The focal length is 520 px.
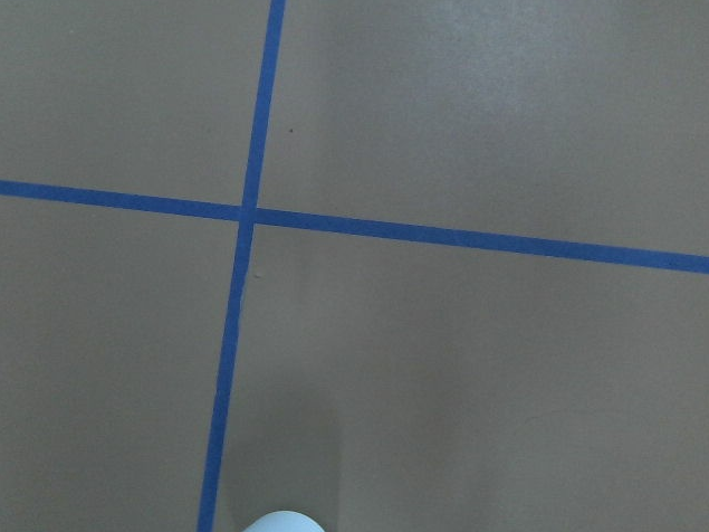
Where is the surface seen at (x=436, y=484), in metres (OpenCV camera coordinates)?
(0.048, 0.129, 0.305)

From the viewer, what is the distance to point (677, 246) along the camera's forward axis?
0.975 ft

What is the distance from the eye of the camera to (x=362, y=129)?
0.323 meters

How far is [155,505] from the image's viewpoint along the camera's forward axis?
0.323m

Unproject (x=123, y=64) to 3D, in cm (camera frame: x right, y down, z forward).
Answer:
(-15.5, -13.6, 34.5)

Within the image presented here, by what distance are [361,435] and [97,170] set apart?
243 millimetres

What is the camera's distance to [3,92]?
1.163 ft

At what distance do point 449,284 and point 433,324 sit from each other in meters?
0.026

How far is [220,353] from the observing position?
325 millimetres

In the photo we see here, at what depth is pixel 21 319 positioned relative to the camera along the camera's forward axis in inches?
13.46

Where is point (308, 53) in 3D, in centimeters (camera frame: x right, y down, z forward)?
(-2.9, -13.7, 33.1)

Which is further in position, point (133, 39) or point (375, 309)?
point (133, 39)

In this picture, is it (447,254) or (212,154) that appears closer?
(447,254)

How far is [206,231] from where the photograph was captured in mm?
331

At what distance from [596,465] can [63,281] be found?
13.80 inches

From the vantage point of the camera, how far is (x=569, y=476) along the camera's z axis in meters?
0.296

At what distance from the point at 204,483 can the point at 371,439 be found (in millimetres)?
108

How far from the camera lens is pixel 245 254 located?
0.327m

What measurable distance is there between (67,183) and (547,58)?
320 millimetres

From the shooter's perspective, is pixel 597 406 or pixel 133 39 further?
pixel 133 39

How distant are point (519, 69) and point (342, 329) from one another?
19.2 cm
